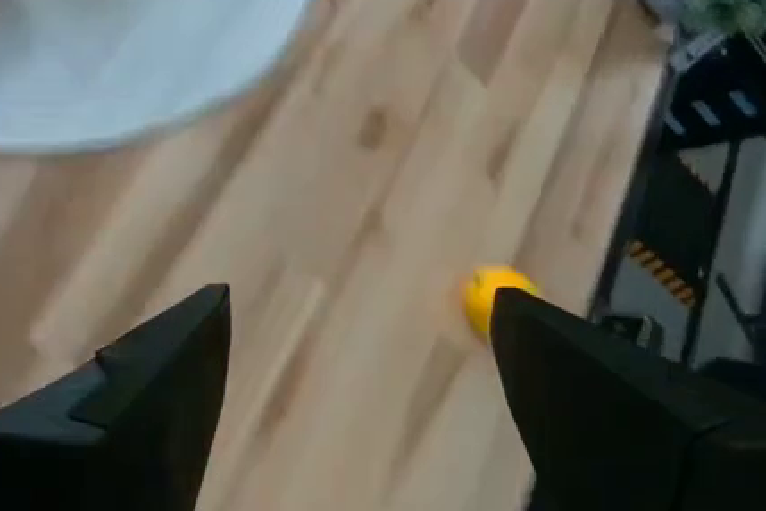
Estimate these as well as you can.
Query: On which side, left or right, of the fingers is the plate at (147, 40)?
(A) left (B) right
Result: A
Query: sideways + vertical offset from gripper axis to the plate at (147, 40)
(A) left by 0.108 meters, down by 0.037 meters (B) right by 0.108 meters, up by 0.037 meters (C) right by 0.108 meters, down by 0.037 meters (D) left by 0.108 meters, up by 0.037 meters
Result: D
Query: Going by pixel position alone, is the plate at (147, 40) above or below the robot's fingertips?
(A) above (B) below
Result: A
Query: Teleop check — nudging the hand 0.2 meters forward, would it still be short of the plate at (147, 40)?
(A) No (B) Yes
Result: B
